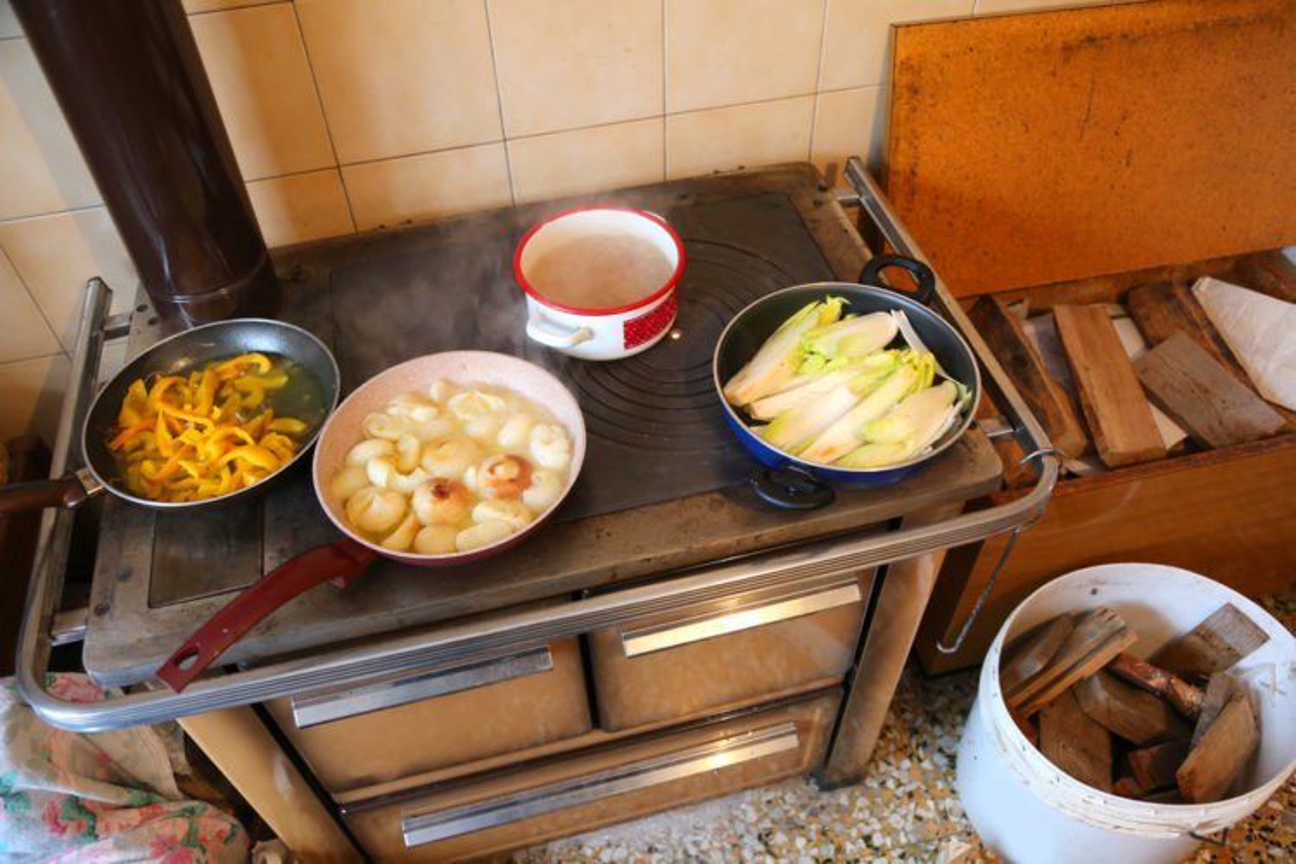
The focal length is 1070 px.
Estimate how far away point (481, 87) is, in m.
1.229
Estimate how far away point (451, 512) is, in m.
0.953
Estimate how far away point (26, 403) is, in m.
1.349
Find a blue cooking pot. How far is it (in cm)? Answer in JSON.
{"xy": [861, 301], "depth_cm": 110.4}
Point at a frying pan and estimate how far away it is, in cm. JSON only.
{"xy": [351, 541], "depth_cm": 93.2}
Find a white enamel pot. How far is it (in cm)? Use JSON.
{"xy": [610, 310], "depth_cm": 105.3}
